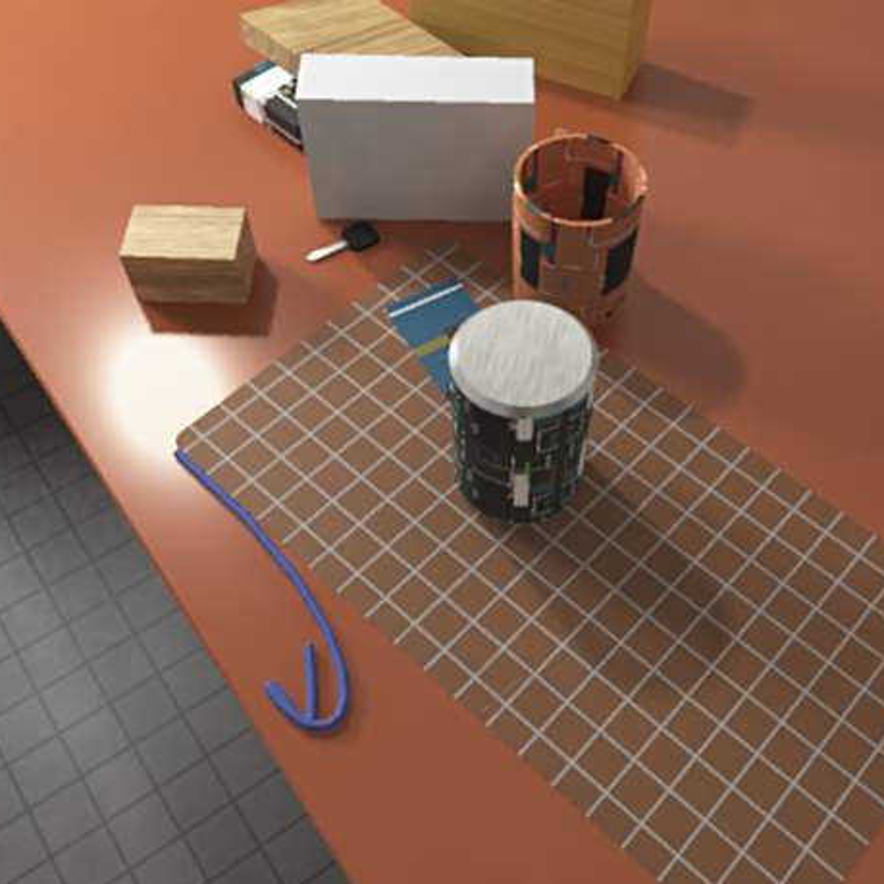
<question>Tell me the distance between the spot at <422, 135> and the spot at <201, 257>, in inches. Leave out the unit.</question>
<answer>6</answer>
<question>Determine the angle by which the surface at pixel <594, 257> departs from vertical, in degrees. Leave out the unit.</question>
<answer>1</answer>
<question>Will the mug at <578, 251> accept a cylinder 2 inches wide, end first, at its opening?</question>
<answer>yes</answer>
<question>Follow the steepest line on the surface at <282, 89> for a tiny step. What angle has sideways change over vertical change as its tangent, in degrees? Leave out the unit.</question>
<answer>90</answer>
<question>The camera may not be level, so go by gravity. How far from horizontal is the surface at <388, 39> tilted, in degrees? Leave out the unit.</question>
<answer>13</answer>
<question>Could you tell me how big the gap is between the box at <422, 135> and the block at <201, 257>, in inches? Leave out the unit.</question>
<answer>2</answer>
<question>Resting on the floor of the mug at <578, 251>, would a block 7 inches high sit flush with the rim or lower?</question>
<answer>no</answer>
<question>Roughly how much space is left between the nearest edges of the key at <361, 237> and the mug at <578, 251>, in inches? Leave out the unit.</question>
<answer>4</answer>
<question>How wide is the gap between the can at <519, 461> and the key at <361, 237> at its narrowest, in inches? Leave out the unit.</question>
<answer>7</answer>
